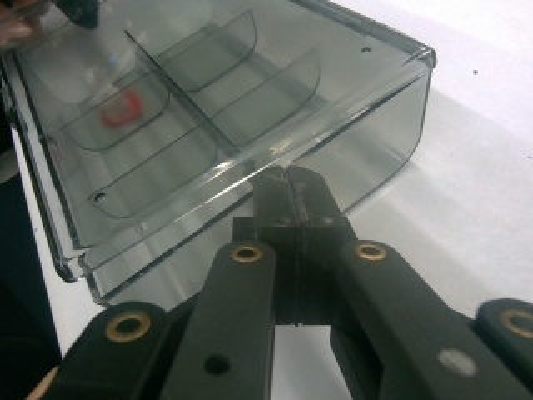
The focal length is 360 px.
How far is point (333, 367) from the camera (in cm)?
11.2
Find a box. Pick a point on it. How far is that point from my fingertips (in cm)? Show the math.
Where the fingertips would meet: at (287, 220), depth ≈ 11.2 cm
Box: at (172, 95), depth ≈ 20.8 cm
Ahead = object depth - fingertip depth = 20.8 - 11.2 = 9.6 cm
Right of the fingertips ≈ -5.9 cm
Down from the fingertips ≈ -6.6 cm
Distance = sqrt(ahead^2 + right^2 + down^2) = sqrt(9.6^2 + (-5.9)^2 + (-6.6)^2) = 13.1 cm
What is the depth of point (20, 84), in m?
0.184
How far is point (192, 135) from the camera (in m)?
0.186
